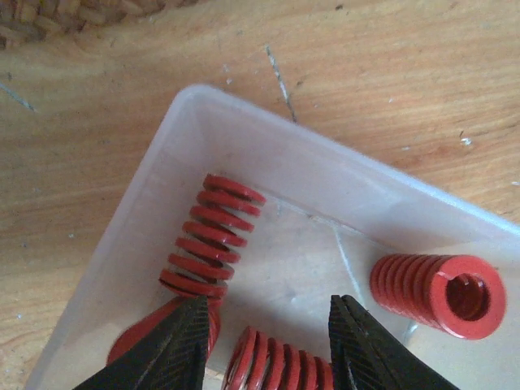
Prompt: Can you tell how far the red spring seen at column 453, row 294 is from the camera? I need it in meters. Reply in plain English.
Response: The photo places the red spring seen at column 453, row 294 at a depth of 0.123 meters.

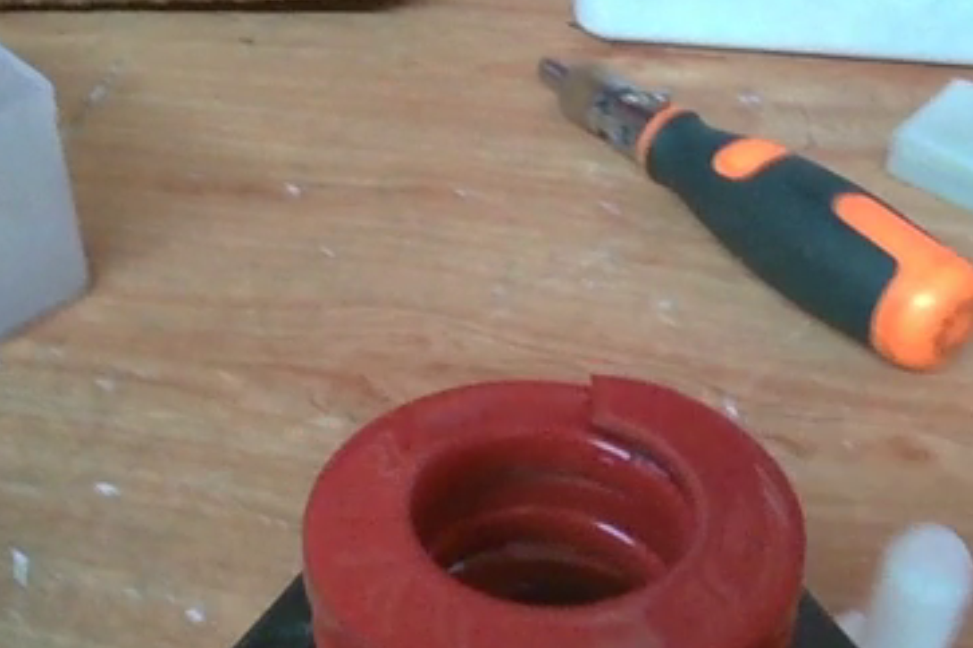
Prompt: Can you tell how far the orange-and-black screwdriver is from the camera? I need it in meters. Reply in plain English.
Response: The photo places the orange-and-black screwdriver at a depth of 0.287 meters.

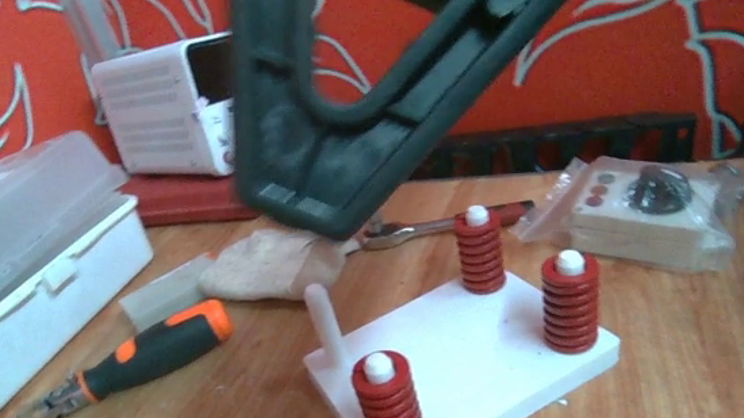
Prompt: Can you tell how far the orange-handled screwdriver is from the camera? I need it in meters. Reply in plain English.
Response: The photo places the orange-handled screwdriver at a depth of 0.395 meters.

